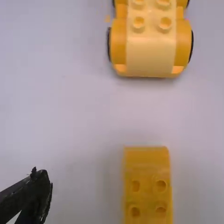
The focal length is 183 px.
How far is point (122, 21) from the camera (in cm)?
12.0
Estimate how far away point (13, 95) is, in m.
0.147
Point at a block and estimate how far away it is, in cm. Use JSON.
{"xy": [148, 186], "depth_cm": 11.5}
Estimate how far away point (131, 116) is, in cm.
14.5
